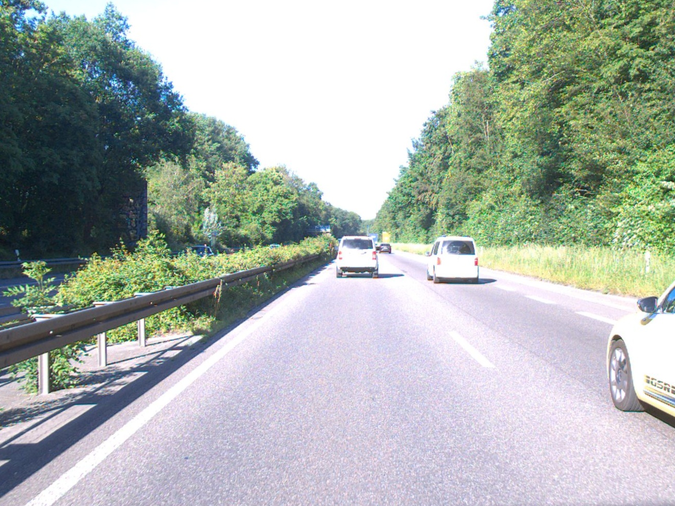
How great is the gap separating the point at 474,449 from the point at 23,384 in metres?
5.79

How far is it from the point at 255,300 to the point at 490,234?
167ft

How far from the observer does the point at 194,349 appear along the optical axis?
39.2 ft

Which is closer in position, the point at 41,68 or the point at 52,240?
the point at 41,68

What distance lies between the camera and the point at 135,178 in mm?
68111

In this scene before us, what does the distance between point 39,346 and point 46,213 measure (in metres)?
49.0

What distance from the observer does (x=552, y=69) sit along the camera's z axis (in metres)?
41.4

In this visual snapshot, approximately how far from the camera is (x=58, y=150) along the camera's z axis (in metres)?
47.9

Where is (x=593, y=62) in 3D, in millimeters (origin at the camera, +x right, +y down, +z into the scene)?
(12589, -8942, 40419)

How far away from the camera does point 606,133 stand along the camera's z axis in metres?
36.0

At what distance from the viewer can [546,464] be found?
595 centimetres

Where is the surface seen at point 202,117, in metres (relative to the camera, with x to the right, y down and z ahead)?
(-10.32, -9.93, 64.34)

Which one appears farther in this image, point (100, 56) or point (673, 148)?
point (100, 56)

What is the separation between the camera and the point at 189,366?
1039 centimetres

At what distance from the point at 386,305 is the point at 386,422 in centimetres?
1340

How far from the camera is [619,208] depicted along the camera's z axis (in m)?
34.5

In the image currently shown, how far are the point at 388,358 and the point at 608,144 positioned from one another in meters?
26.8

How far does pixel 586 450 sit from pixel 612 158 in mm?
31053

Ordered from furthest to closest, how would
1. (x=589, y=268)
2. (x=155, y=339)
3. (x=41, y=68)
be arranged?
(x=41, y=68) → (x=589, y=268) → (x=155, y=339)

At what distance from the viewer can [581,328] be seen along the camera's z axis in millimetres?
15515

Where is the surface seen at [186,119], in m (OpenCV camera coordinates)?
(-11.69, -9.84, 64.94)

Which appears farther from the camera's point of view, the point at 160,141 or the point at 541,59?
the point at 160,141

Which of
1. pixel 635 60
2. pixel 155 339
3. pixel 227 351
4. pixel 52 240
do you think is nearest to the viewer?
pixel 227 351
